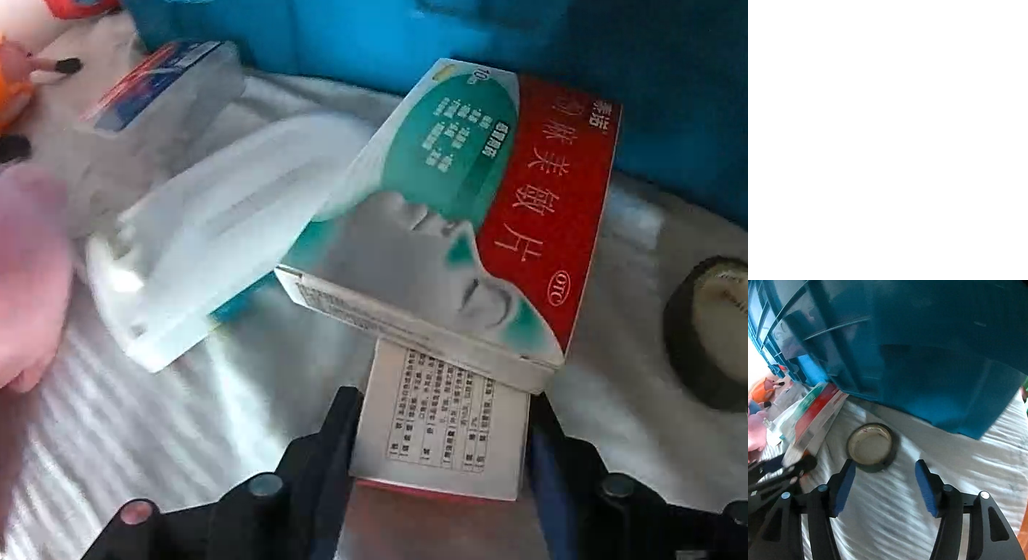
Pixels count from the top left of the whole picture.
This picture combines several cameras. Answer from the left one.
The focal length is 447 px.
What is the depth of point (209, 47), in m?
0.185
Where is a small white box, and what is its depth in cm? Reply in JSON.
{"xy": [443, 421], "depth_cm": 10.0}
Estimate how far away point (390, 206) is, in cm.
11.2
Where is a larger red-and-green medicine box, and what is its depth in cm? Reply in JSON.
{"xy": [461, 210], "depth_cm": 11.1}
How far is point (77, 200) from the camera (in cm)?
14.8
